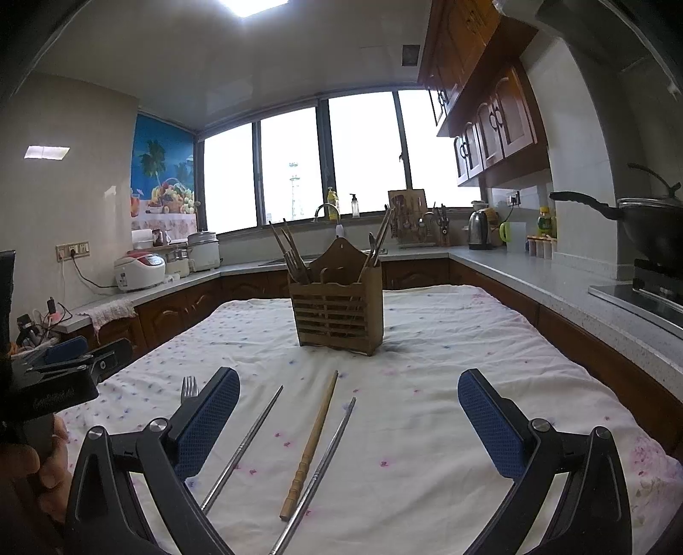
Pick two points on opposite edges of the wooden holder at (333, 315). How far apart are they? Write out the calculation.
Actual span ~ 18.5 cm
Edges: (334, 241), (337, 348)
Span in pixels = sqrt((337 - 334)**2 + (348 - 241)**2) = 107 px
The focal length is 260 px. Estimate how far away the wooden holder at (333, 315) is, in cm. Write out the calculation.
Distance = focal length * actual span / span in pixels = 260 * 18.5 / 107 = 45.0 cm
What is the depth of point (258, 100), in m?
1.759
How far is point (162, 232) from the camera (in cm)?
162.4
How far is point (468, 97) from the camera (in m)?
0.998
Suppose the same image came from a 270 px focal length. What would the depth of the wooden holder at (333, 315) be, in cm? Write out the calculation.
Distance = focal length * actual span / span in pixels = 270 * 18.5 / 107 = 46.7 cm
